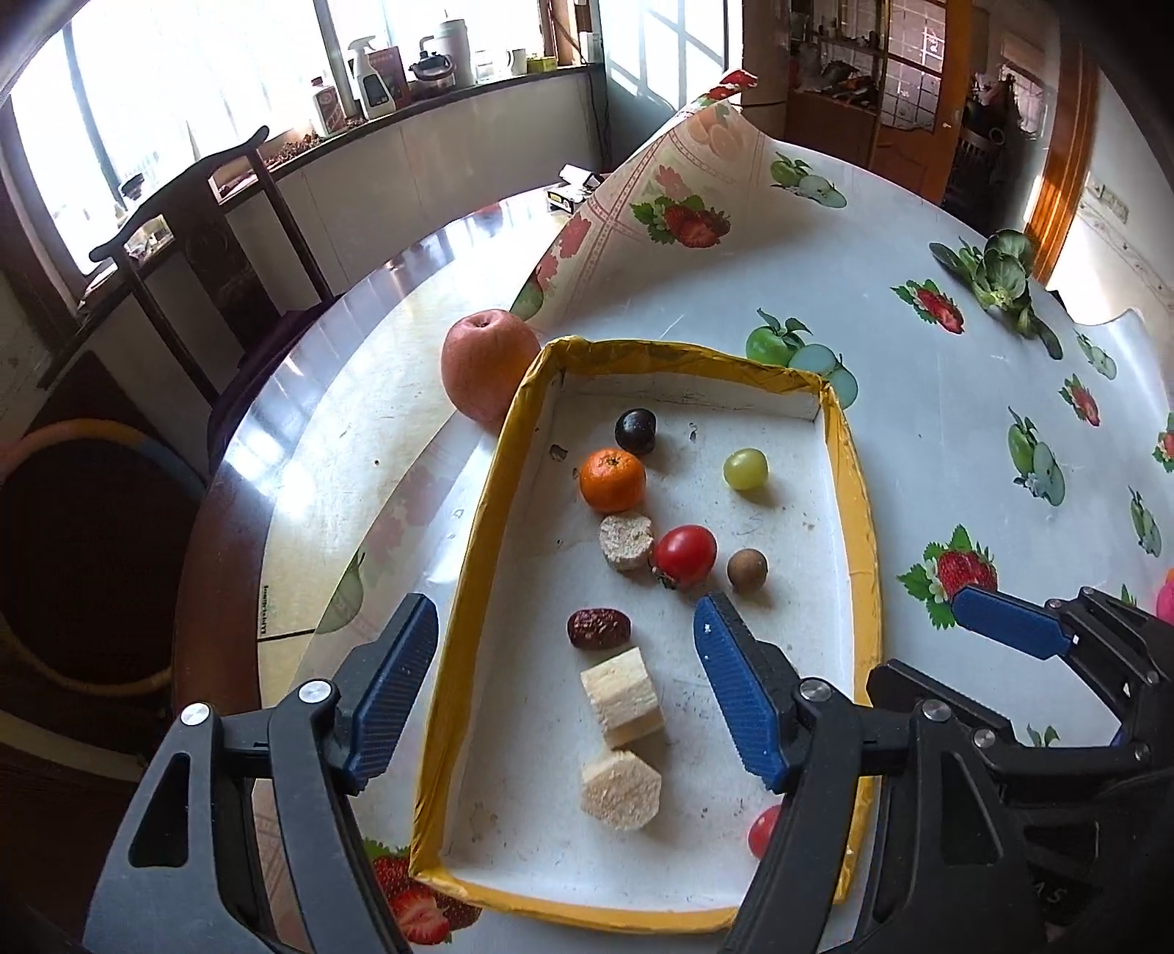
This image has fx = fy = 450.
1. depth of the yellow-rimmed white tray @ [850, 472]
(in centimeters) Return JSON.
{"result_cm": 21.4}
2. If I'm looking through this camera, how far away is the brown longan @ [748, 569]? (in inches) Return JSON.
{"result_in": 8.1}
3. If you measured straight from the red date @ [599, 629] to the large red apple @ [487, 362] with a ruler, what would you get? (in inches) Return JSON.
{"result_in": 6.4}
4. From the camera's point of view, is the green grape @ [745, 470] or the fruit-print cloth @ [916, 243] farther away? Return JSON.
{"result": "fruit-print cloth"}
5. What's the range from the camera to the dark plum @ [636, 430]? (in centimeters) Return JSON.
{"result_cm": 25.6}
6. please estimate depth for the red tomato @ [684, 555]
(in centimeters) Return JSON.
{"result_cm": 20.6}
